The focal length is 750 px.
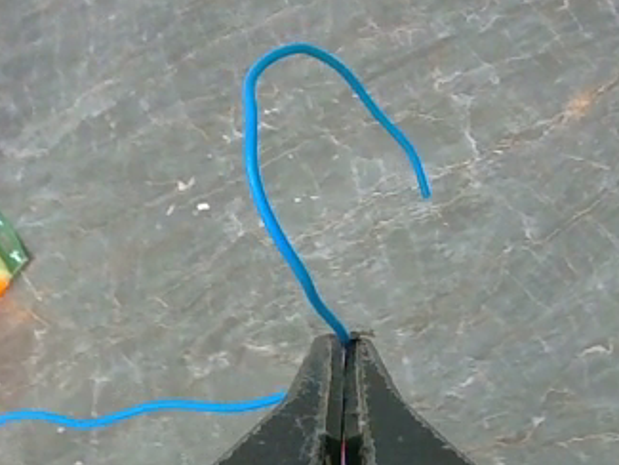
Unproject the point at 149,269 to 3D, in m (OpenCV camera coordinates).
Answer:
(-0.098, 0.023, 0.463)

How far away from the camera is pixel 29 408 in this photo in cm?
44.8

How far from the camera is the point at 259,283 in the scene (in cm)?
42.8

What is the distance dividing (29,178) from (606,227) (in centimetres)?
39.2

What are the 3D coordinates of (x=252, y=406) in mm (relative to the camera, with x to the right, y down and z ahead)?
(-30, 93, 394)

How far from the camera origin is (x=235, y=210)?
459 mm

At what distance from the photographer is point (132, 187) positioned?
50.1 cm

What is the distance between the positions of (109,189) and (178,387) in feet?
0.521

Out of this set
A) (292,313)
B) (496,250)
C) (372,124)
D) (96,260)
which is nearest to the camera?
(496,250)

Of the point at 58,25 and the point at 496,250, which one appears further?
the point at 58,25

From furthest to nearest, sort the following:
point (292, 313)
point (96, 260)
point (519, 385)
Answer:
point (96, 260)
point (292, 313)
point (519, 385)

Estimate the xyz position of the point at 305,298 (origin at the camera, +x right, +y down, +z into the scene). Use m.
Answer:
(-0.002, 0.037, 0.412)

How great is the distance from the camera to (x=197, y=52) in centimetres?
53.9

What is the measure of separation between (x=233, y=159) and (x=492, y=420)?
0.234 meters

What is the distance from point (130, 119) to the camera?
1.746ft

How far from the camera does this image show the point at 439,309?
1.247 feet

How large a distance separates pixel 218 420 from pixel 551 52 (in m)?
0.280

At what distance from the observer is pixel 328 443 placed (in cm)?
9.6

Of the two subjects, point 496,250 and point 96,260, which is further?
point 96,260

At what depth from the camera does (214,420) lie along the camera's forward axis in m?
0.399

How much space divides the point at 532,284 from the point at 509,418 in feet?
0.225

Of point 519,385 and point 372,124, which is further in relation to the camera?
point 372,124

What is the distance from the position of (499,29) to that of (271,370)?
24.4 cm
